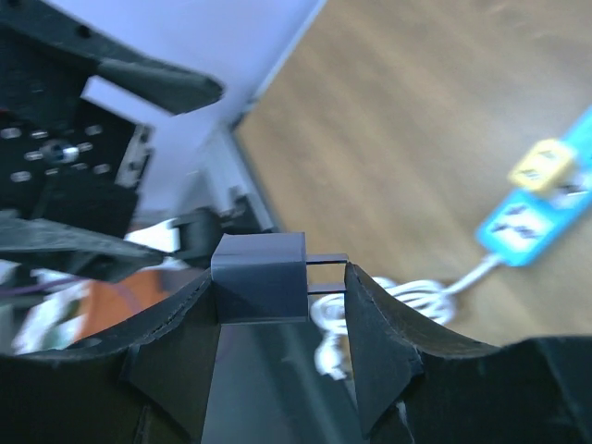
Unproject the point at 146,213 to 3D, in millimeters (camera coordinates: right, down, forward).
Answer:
(-344, -26, 830)

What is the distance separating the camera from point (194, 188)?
2.575 ft

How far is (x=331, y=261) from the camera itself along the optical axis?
0.149 meters

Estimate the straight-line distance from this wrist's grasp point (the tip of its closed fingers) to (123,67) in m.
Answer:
0.139

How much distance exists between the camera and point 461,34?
40.7 centimetres

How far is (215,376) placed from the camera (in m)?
0.669

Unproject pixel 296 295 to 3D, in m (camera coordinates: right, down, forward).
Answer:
(0.000, 0.025, 0.127)

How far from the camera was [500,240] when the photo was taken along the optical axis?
1.088 feet

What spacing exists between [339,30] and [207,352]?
54.4cm

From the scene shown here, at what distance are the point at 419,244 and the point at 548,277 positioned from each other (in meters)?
0.129

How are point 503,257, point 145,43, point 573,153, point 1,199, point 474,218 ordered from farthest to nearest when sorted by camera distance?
point 145,43, point 474,218, point 503,257, point 573,153, point 1,199

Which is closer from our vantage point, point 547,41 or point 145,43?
point 547,41

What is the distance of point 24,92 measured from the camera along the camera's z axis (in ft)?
0.642

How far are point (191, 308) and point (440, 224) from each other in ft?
1.169

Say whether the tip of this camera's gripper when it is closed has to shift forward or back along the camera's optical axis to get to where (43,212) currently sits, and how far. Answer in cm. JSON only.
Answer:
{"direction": "forward", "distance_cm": 5.6}

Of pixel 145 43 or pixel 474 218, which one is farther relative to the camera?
pixel 145 43

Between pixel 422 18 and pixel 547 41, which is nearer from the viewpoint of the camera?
pixel 547 41

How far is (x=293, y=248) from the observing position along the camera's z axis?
0.132 meters

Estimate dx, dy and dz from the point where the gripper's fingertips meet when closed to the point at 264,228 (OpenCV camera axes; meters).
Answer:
(-0.050, -0.012, 0.453)

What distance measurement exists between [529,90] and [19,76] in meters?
0.412

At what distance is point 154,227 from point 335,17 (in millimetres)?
411

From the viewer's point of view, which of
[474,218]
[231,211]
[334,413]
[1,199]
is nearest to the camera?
[1,199]

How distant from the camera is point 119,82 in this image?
0.676ft

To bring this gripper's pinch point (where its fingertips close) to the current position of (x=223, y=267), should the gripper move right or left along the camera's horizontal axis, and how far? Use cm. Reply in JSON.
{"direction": "left", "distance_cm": 2.0}

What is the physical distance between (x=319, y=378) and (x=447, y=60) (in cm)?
43.2

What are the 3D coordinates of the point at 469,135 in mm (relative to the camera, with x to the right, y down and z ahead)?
(185, -96, 390)

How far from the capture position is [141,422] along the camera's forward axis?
71mm
